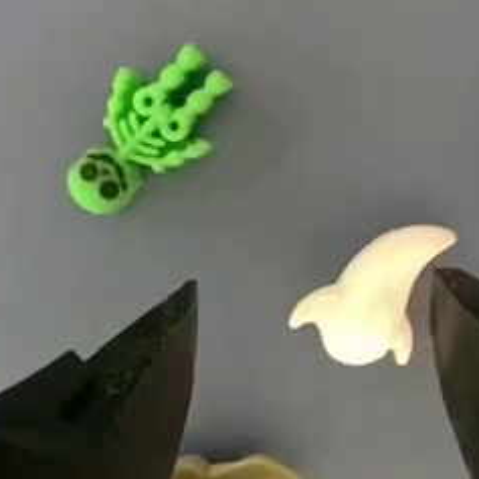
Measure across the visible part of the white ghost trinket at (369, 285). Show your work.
Real span ≈ 2.6 cm
Edges: (339, 362), (392, 231)
Span in the image = √((392 − 339)² + (362 − 231)²) = 141 px
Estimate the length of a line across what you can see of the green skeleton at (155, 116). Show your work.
Real span ≈ 3.3 cm
Edges: (66, 174), (222, 73)
Span in the image = √((222 − 66)² + (174 − 73)²) = 186 px
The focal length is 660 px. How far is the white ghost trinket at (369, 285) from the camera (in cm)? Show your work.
Depth = focal length × real span ÷ span in the image = 660 × 2.6 ÷ 141 = 12.2 cm
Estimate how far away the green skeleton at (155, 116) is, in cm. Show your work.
Depth = focal length × real span ÷ span in the image = 660 × 3.3 ÷ 186 = 11.7 cm
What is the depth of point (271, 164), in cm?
12.4
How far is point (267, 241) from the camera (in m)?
0.127
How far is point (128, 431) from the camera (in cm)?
6.7
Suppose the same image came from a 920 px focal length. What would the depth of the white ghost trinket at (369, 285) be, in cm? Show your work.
Depth = focal length × real span ÷ span in the image = 920 × 2.6 ÷ 141 = 17.0 cm
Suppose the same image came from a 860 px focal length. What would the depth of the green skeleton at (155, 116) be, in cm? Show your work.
Depth = focal length × real span ÷ span in the image = 860 × 3.3 ÷ 186 = 15.3 cm
